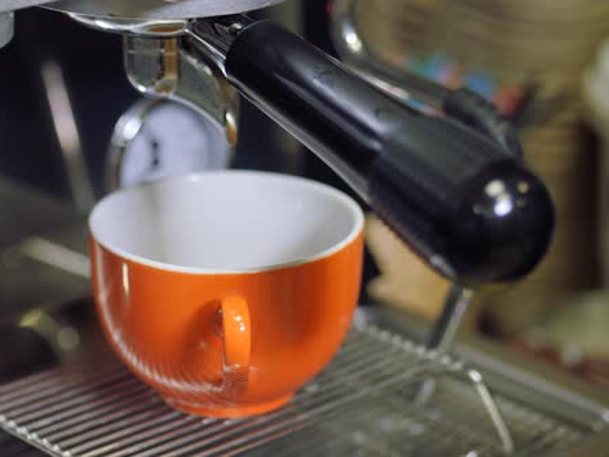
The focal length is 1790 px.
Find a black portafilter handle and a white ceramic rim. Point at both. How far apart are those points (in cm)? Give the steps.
Black portafilter handle: pixel (396, 156), depth: about 50.9 cm
White ceramic rim: pixel (261, 269), depth: about 61.1 cm
Gap in the image plane: about 4.9 cm
Depth gap = 61.1 - 50.9 = 10.2 cm
Distance = sqrt(gap in the image plane^2 + depth gap^2) = sqrt(4.9^2 + 10.2^2) = 11.3 cm
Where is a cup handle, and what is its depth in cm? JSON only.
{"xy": [234, 344], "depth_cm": 60.1}
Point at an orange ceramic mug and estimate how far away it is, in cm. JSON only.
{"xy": [228, 284], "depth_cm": 61.2}
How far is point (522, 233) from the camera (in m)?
0.501
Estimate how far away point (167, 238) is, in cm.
69.3
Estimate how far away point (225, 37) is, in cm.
56.4
